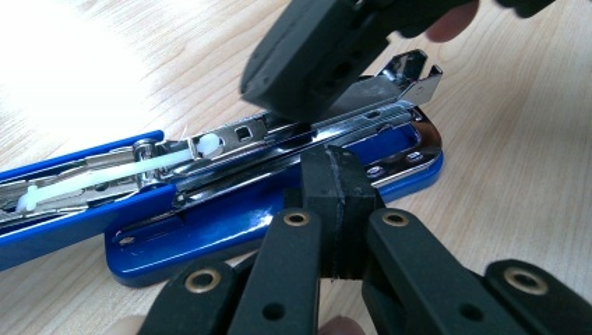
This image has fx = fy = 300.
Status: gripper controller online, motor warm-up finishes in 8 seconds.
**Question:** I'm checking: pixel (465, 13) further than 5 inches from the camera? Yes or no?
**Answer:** No

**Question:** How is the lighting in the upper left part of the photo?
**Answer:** Very bright, washed out by glare

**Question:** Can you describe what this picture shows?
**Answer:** Black gripper fingers are positioned over an opened blue and silver stapler lying on a pale wood-grain surface.

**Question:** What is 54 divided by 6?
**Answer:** Nine

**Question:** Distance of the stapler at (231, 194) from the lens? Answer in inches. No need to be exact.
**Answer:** 4 inches

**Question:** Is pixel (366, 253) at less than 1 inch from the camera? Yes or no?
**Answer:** No

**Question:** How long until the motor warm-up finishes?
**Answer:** The motor warm-up finishes in 8 seconds.

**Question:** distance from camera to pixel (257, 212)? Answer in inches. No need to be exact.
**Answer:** 4 inches

